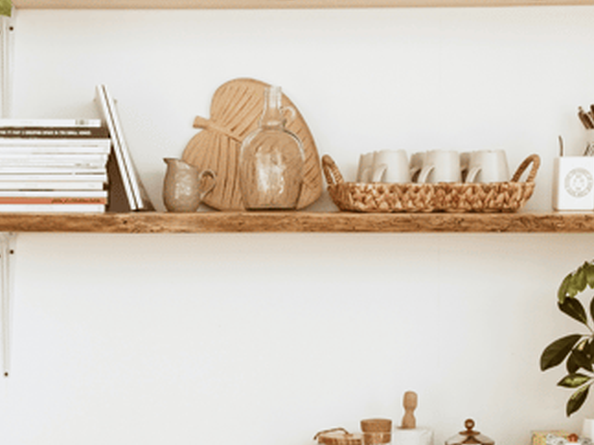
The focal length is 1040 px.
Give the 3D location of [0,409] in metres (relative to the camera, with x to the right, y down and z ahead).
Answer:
(-0.66, 0.42, 2.28)

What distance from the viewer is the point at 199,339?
2.32 meters

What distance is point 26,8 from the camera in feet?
7.43

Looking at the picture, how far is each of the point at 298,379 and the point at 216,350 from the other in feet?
0.65

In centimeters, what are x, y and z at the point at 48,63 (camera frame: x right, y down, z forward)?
(-55, -35, 228)

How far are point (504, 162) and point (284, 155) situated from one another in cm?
47

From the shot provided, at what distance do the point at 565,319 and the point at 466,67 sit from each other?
60cm

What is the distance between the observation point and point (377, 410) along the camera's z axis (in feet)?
7.66

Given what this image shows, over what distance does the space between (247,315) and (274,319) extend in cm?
6

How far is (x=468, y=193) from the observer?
210 centimetres

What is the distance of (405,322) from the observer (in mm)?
2345

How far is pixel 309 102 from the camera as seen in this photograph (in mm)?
2326

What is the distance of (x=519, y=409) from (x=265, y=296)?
618 mm

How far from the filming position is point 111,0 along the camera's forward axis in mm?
2203

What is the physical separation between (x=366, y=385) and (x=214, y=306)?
0.38 m

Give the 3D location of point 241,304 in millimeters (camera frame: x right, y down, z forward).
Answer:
(-124, 183, 2321)

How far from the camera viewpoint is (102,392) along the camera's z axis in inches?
90.4

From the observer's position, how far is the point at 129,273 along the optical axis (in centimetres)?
230
